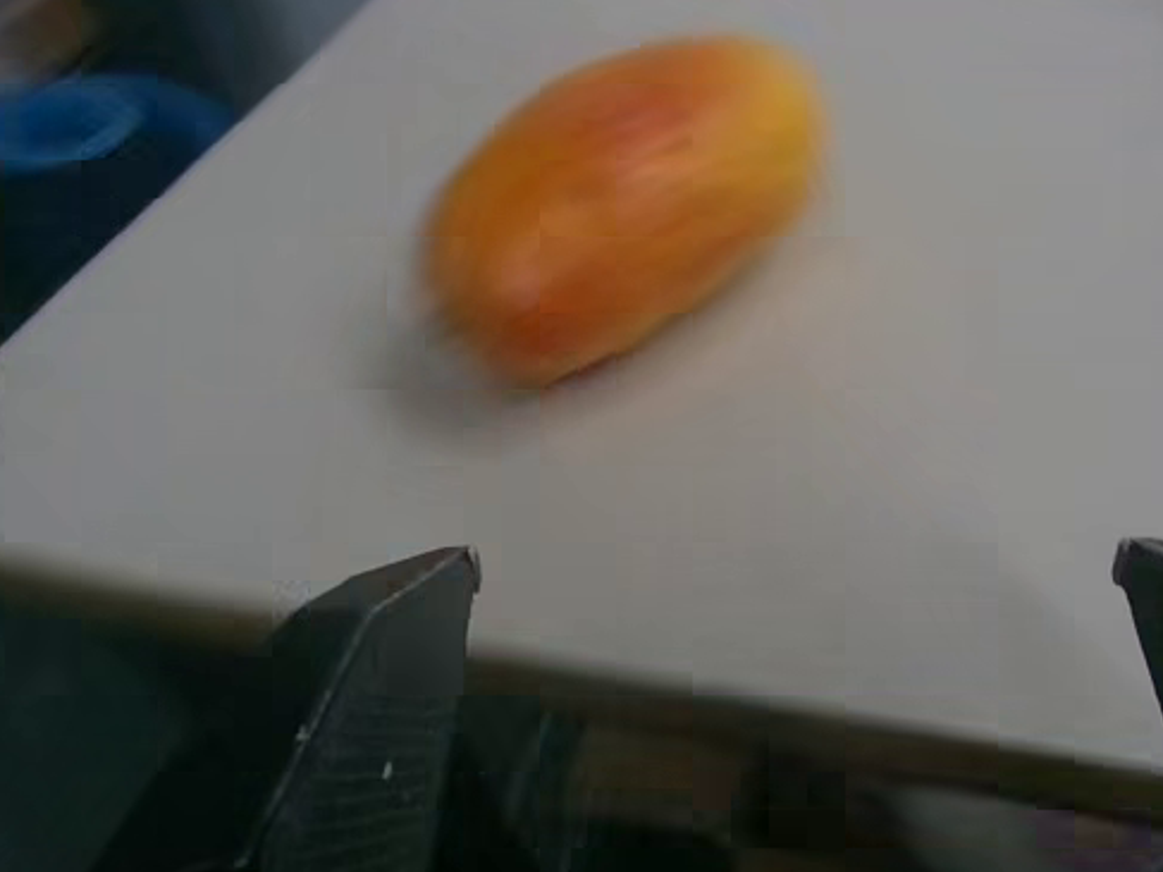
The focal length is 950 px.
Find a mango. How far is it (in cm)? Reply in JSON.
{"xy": [622, 201], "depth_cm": 18.4}
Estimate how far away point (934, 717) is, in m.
0.15
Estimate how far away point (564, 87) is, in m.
0.20
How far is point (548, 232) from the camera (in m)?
0.18
